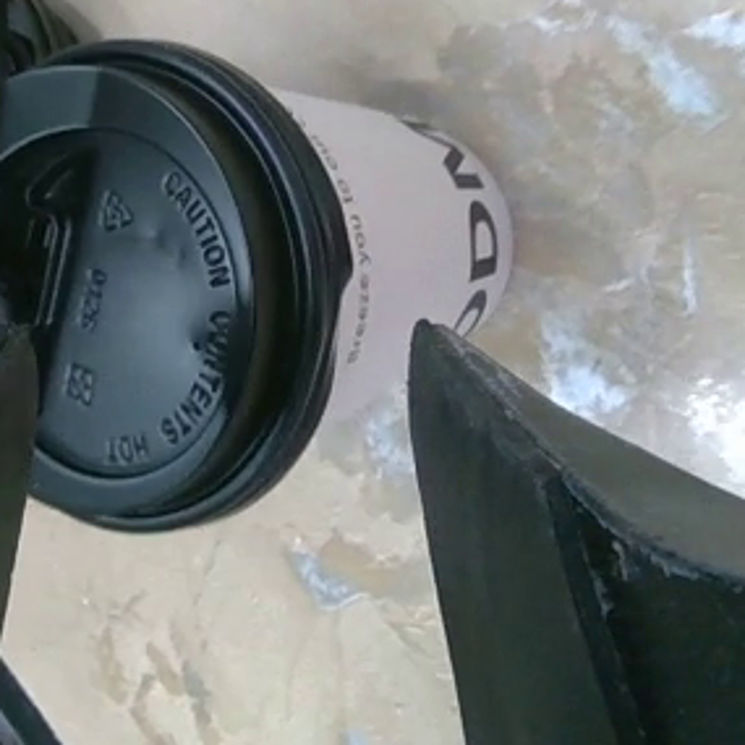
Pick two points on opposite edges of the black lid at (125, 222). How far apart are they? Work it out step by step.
Physical span ≈ 8.0 cm
Edges: (50, 65), (255, 492)
Span in pixels = √((255 − 50)² + (492 − 65)²) = 474 px
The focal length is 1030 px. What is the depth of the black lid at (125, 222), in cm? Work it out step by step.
Distance = focal length × physical span ÷ span in pixels = 1030 × 8.0 ÷ 474 = 17.4 cm
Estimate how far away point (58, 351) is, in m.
0.184
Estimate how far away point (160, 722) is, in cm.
34.6
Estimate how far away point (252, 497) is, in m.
0.174
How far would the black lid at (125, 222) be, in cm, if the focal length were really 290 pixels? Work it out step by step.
Distance = focal length × physical span ÷ span in pixels = 290 × 8.0 ÷ 474 = 4.9 cm
